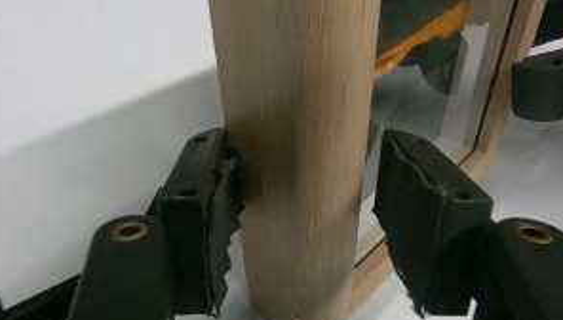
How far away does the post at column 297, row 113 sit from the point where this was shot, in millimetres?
Looks like 71 mm.

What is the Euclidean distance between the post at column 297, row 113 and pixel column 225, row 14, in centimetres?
About 2.2 cm, straight-line.

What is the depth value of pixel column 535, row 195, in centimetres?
About 19.7 cm.

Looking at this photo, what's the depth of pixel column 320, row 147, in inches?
The depth is 2.9 in.

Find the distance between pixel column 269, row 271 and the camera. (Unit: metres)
I'd estimate 0.102 m.

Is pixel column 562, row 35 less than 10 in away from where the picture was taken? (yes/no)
yes

